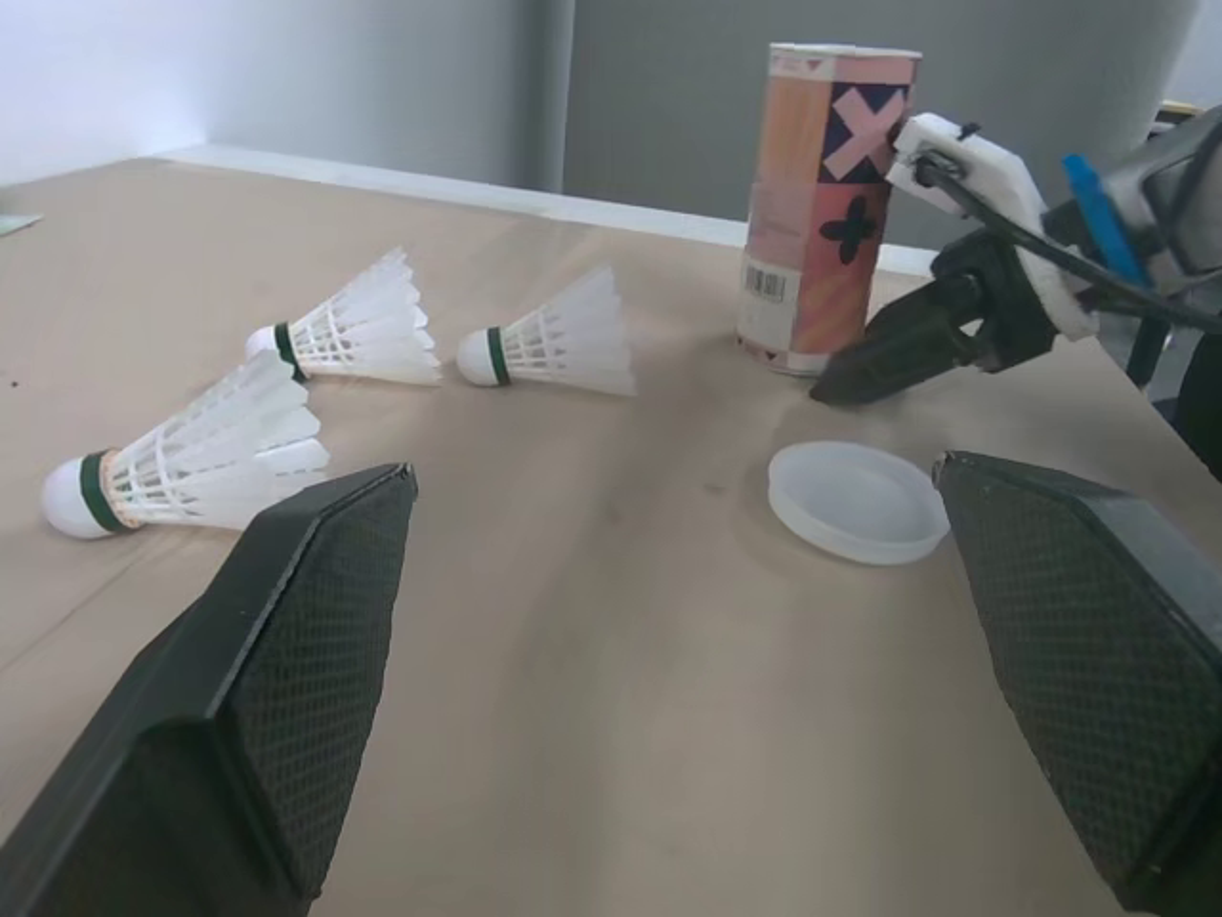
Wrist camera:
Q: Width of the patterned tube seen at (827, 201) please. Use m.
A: 0.064 meters.
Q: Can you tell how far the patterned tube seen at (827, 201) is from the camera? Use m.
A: 0.350 meters.
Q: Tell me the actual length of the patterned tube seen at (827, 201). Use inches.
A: 5.9 inches.
